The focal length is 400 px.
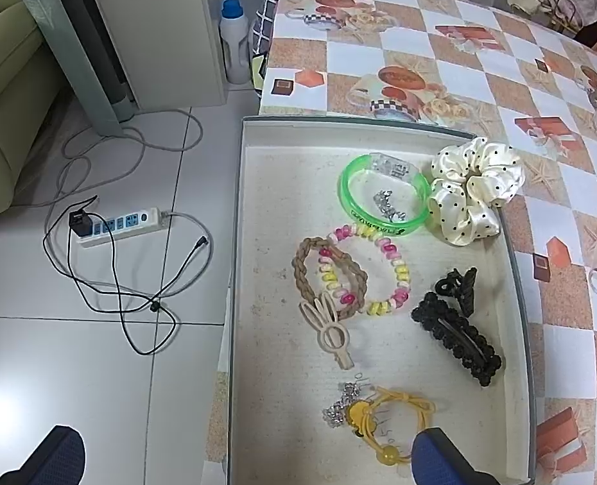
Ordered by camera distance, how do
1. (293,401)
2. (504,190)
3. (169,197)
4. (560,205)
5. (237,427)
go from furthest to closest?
(169,197), (560,205), (504,190), (293,401), (237,427)

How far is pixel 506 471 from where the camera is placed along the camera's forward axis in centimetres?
23.2

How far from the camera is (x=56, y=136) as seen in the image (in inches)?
43.00

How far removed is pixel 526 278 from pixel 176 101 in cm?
109.0

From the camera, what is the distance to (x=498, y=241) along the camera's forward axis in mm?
297

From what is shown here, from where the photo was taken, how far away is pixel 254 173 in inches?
13.13

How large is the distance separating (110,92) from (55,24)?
0.298 metres

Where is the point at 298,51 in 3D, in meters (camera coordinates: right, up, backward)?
(0.006, 0.223, -0.423)

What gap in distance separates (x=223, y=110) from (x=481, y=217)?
3.289 feet

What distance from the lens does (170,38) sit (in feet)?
3.000

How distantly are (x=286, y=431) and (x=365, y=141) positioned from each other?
0.822 ft

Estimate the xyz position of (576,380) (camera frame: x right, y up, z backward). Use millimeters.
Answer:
(248, -103, -268)

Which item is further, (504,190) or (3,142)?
(3,142)

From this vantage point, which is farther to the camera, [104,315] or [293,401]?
[104,315]

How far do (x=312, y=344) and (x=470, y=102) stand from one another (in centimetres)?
32.9

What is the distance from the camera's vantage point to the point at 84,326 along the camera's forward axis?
32.41 inches

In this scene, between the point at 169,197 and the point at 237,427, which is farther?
the point at 169,197

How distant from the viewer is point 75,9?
0.704m

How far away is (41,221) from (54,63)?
46.4 cm

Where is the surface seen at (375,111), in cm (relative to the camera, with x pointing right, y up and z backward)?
(7.9, 13.5, -38.3)

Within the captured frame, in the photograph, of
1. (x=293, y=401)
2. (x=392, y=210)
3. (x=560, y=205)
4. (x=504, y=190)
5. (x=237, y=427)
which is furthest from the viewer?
(x=560, y=205)

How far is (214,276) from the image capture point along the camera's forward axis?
895 mm

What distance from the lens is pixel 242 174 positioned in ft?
1.006
